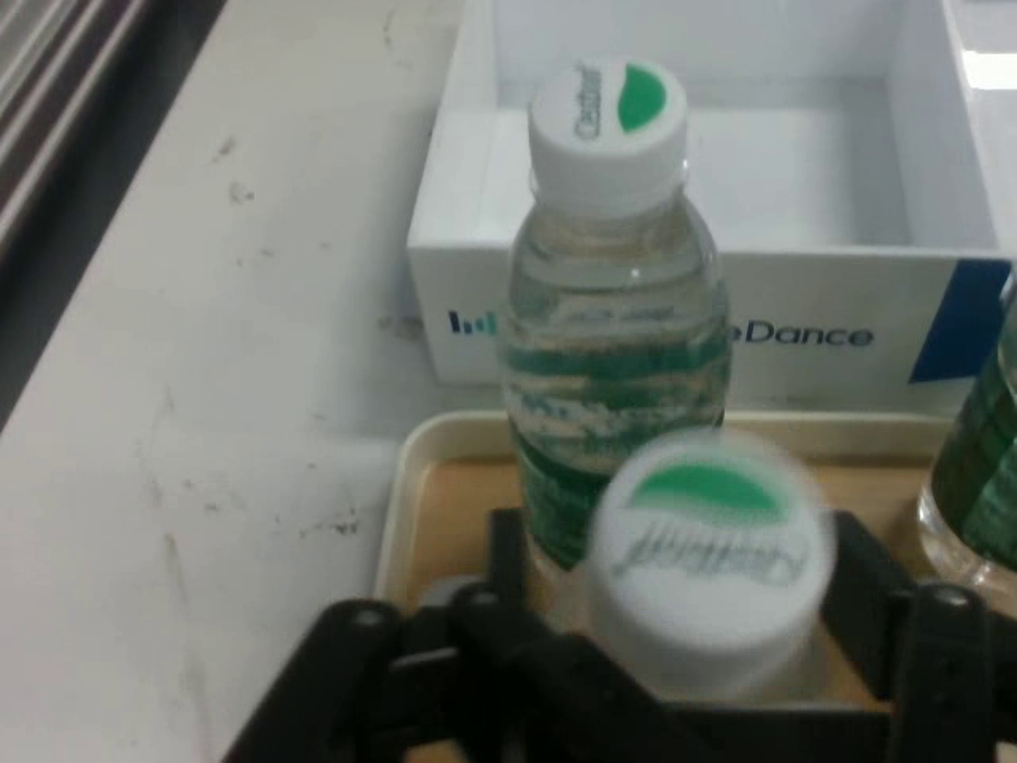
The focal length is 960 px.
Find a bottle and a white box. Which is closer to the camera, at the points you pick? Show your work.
Bottle: pixel (612, 325), depth ≈ 21.0 cm
White box: pixel (838, 183), depth ≈ 43.0 cm
Comparison: 21.0 < 43.0
Closer: bottle
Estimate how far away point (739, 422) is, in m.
0.34
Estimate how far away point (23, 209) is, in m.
0.62
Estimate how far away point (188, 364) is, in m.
0.40
